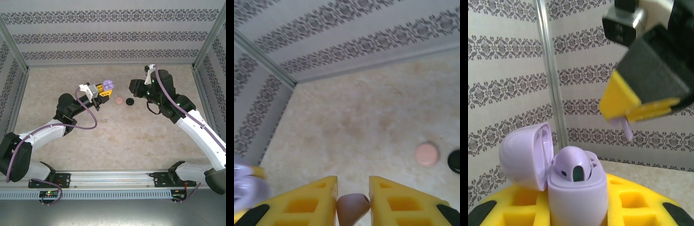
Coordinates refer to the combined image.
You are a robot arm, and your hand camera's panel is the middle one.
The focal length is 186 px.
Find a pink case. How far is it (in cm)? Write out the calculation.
Location: (426, 154)
Opposite edges: (423, 143), (431, 165)
Apparent span = √((431 - 423)² + (165 - 143)²) = 23 px
True span ≈ 4.9 cm
Distance = focal length × true span / apparent span = 186 × 4.9 / 23 = 39.6 cm
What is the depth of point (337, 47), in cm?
65.0
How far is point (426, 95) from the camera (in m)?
0.48
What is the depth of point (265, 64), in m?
0.80
